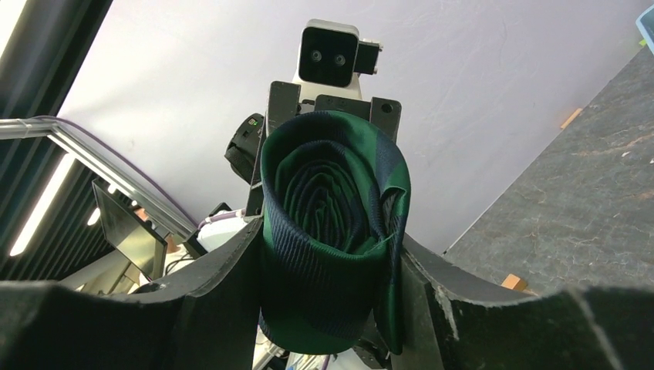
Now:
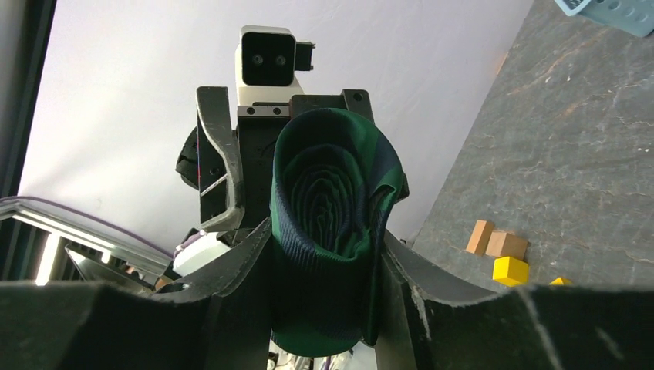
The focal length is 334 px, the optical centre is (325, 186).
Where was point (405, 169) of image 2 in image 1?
[439, 195]
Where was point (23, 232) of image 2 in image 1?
[44, 148]
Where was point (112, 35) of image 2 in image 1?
out of view
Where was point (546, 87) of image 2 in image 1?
[621, 161]
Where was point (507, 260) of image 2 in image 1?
hidden
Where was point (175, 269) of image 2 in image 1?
[199, 239]
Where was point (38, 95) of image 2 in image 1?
[102, 24]
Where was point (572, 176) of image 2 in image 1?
[634, 266]
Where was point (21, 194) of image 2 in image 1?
[60, 116]
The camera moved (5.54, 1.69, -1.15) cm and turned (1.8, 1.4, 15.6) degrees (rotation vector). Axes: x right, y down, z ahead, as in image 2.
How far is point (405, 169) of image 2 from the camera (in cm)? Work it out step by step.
Same point in image 1: (439, 195)
Lens distortion: small
With the camera's turn undone = (439, 195) rotated by (-1.8, -1.4, -15.6) degrees = (430, 176)
Parallax in x = 430 - 405 = 25 px
Pixels from centre = 430 - 325 = 105 px
Depth = (focal length · move right - pixels from centre · move ahead) / parallax = (334 · 5.54 - 105 · (-1.15)) / 25 = (1850.36 - (-120.75)) / 25 = 1971.11 / 25 = 78.8 cm
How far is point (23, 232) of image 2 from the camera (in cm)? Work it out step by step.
Same point in image 1: (44, 148)
Lens distortion: small
With the camera's turn undone = (44, 148) rotated by (-1.8, -1.4, -15.6) degrees = (31, 237)
Parallax in x = 31 - 23 = 8 px, too small to triangulate
Depth by eye ≈ 248.4 cm
